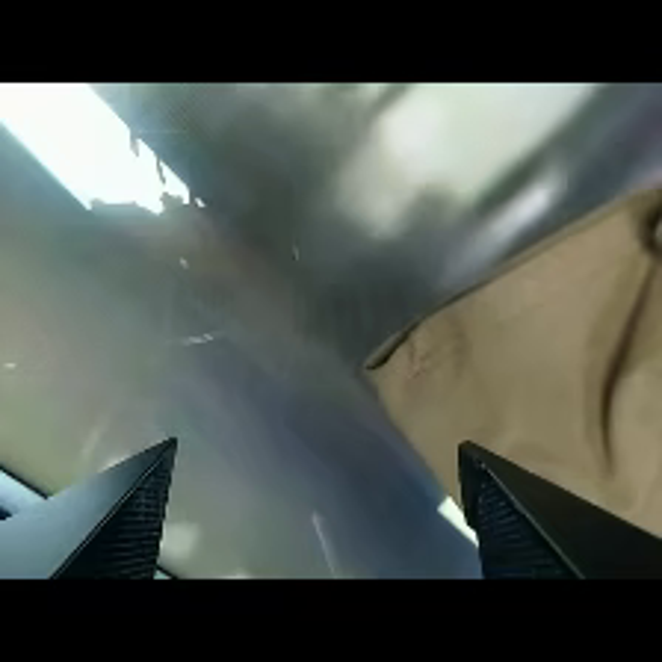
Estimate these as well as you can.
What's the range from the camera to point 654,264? Estimated at 30.2 centimetres.
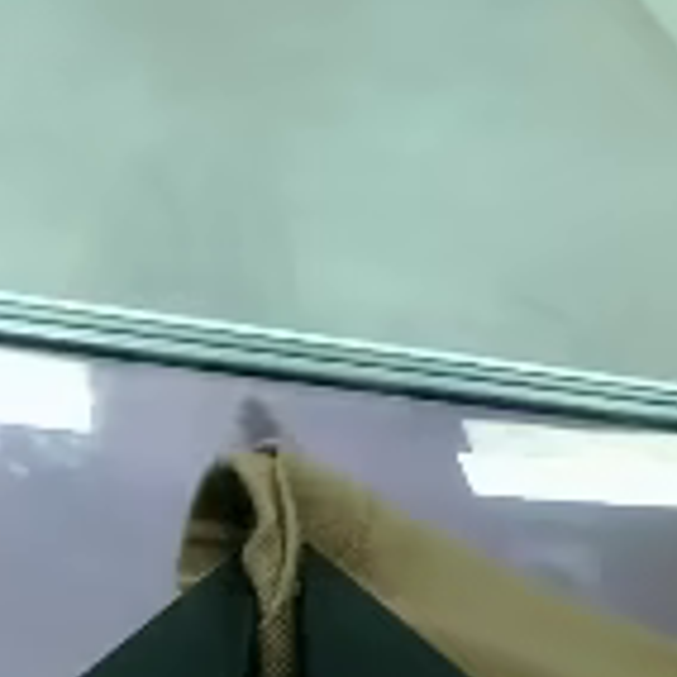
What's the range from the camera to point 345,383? Estimated at 104.3 centimetres.
